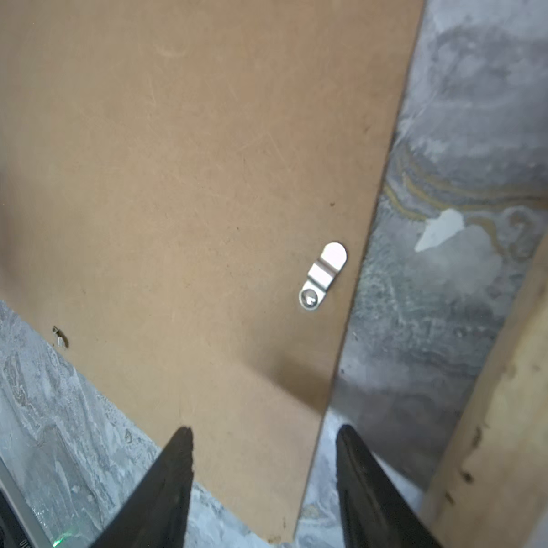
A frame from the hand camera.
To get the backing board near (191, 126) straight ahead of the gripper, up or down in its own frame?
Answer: Up.
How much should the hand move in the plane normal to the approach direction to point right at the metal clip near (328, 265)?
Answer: Right 2.2 cm and up 4.5 cm.
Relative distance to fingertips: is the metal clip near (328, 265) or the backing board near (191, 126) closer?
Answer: The metal clip.
